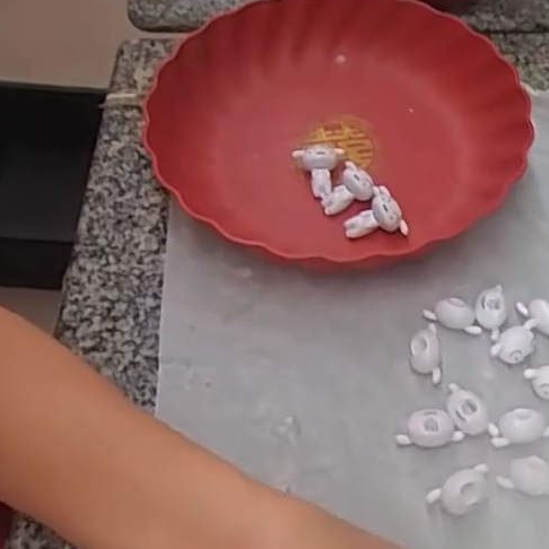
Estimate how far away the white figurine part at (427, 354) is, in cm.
38.4
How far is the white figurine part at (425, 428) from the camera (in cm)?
35.6
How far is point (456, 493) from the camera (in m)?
0.331
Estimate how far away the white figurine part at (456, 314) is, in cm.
39.8
